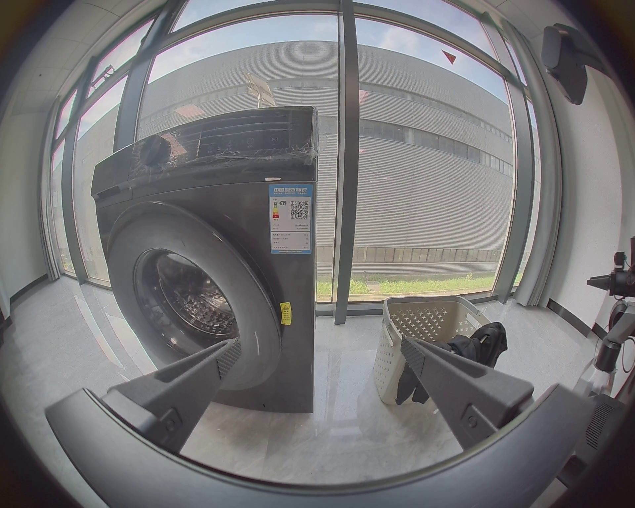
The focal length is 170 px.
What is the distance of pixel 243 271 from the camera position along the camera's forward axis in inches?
9.37

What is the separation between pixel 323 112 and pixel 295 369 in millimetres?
1081

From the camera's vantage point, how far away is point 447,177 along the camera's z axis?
0.84 meters

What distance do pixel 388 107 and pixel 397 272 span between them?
37.96 inches

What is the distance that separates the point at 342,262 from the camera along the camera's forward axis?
32.91 inches

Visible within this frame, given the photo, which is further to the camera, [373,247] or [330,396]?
[373,247]

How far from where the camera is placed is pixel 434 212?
0.91 metres

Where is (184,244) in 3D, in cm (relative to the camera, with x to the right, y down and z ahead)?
(-22.0, -1.6, 24.1)

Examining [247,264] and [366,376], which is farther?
[366,376]

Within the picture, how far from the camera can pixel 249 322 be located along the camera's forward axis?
11.00 inches

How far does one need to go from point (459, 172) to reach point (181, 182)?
4.374ft

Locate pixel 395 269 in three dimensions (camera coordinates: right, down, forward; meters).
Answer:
(0.492, 0.096, 1.020)

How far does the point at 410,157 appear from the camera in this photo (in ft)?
2.65

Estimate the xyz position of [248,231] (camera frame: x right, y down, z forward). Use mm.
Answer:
(-110, -36, 264)

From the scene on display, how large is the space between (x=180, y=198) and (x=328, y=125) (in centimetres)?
82.4

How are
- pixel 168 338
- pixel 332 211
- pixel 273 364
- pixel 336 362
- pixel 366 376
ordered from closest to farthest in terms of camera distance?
pixel 273 364
pixel 168 338
pixel 366 376
pixel 336 362
pixel 332 211

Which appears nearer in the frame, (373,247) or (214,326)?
(214,326)

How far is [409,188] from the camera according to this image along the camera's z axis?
863 millimetres

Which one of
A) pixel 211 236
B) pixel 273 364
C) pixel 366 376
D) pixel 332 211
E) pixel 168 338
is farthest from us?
pixel 332 211

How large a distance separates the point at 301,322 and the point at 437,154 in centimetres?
113.6

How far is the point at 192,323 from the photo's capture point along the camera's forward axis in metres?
0.43

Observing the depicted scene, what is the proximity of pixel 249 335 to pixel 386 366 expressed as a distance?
466 millimetres

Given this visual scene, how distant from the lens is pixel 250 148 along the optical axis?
217 mm
